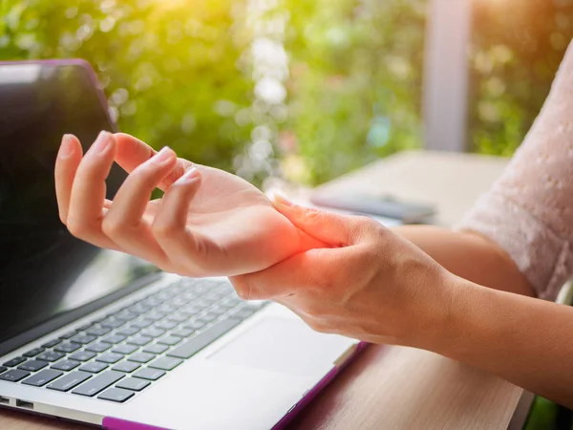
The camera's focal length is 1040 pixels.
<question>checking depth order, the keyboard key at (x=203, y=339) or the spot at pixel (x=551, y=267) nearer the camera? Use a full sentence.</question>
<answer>The keyboard key at (x=203, y=339) and the spot at pixel (x=551, y=267) differ in depth, and the closer of them is the keyboard key at (x=203, y=339).</answer>
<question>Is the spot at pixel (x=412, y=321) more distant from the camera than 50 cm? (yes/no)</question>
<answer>yes</answer>
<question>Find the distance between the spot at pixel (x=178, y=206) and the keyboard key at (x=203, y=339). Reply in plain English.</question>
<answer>Straight-line distance, the spot at pixel (x=178, y=206) to the keyboard key at (x=203, y=339): 24.5 cm.</answer>
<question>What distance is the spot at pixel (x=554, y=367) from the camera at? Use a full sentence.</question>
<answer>The depth of the spot at pixel (x=554, y=367) is 81.4 cm.</answer>
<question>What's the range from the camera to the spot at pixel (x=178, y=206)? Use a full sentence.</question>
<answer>From where the picture was taken, the spot at pixel (x=178, y=206) is about 66.2 cm away.</answer>
